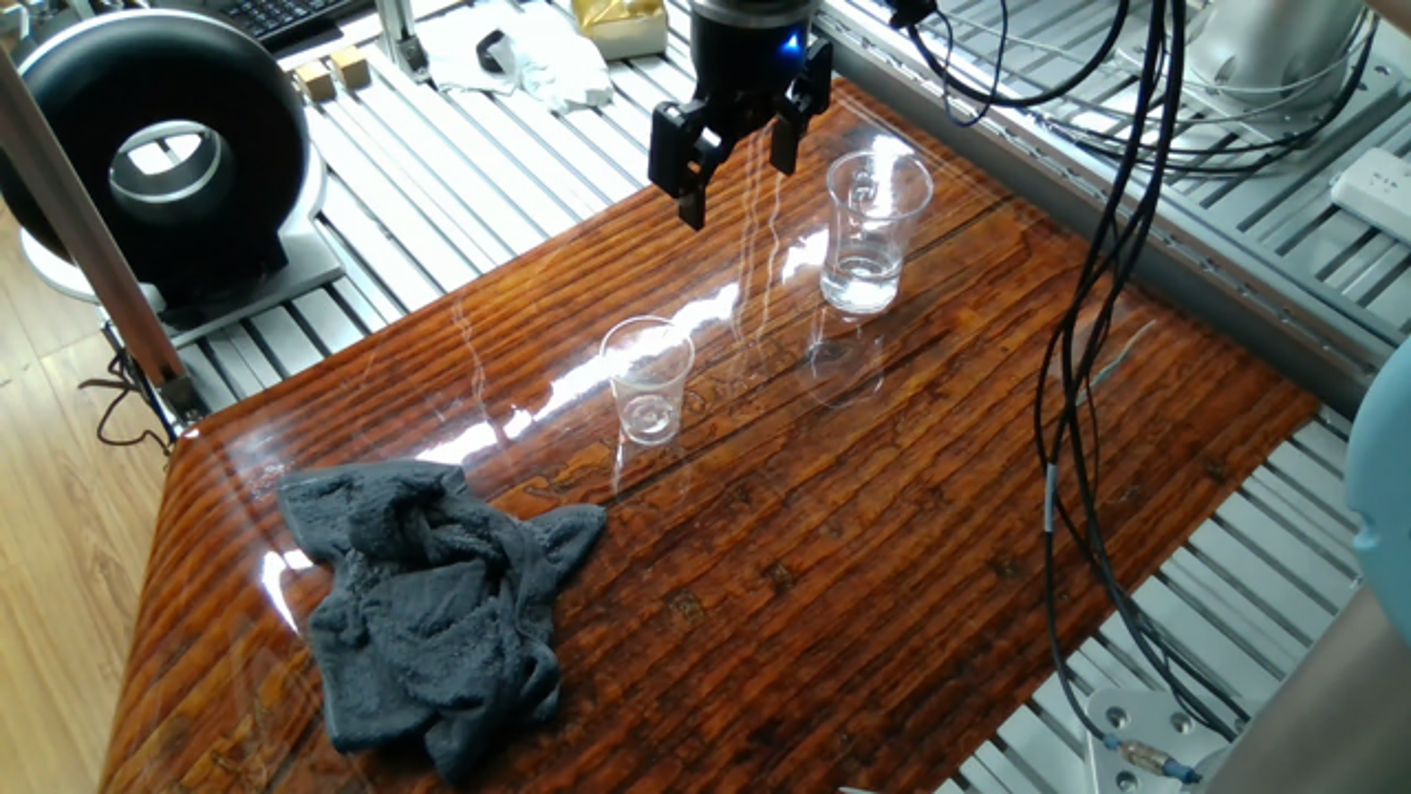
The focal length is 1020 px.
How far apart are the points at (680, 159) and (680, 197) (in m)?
0.049
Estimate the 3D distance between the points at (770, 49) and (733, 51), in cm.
2.2
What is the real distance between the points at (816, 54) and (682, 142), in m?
0.122
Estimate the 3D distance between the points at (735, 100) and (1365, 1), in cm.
36.4
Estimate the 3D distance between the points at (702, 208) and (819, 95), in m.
0.115
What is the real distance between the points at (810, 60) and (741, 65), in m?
0.096
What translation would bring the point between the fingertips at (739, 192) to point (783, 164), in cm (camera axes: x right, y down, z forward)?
3.3, -2.4, 1.3
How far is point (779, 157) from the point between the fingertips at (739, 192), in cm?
4.3
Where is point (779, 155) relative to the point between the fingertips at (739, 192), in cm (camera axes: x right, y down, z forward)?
3.0, -3.0, 1.1
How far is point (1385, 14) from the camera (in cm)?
36.4
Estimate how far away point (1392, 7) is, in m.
0.356
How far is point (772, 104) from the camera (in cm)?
68.5
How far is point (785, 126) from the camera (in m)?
0.732
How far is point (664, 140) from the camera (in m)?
0.652
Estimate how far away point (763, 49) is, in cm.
60.9
